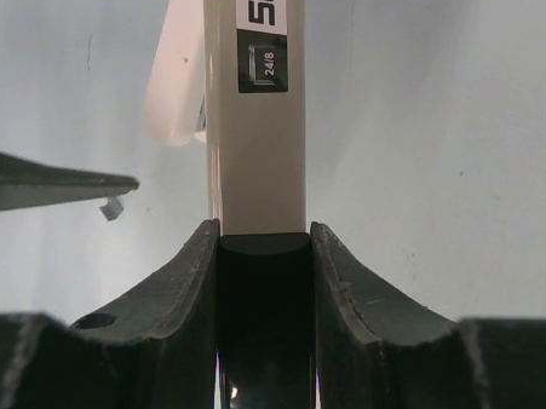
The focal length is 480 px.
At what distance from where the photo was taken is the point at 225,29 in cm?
11.8

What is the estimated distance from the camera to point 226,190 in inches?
4.91

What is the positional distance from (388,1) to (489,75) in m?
0.062

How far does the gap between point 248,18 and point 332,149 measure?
150 mm

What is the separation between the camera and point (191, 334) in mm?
75

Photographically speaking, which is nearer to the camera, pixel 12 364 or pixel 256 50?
pixel 12 364

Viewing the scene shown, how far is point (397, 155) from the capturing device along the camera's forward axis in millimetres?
244

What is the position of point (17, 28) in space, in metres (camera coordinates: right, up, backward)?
(-0.212, 0.146, -0.382)

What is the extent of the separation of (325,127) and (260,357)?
0.159 m

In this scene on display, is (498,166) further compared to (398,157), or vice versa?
(398,157)

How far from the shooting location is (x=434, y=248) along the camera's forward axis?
0.245 metres

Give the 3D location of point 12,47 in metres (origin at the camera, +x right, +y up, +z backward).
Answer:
(-0.220, 0.133, -0.391)

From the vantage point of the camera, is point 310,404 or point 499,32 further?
point 499,32

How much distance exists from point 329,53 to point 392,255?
11.4 centimetres

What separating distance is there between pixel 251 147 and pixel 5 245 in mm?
423

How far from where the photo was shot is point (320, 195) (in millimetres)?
271

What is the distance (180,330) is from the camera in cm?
7.3

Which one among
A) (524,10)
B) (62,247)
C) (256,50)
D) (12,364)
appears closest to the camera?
(12,364)

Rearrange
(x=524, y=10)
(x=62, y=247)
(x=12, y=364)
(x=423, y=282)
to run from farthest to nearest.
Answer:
1. (x=62, y=247)
2. (x=423, y=282)
3. (x=524, y=10)
4. (x=12, y=364)

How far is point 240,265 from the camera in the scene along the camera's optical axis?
123 millimetres

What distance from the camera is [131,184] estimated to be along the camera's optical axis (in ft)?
0.721

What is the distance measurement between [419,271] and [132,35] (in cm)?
24.1

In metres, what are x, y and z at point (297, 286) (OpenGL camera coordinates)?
(0.006, -0.021, -0.126)
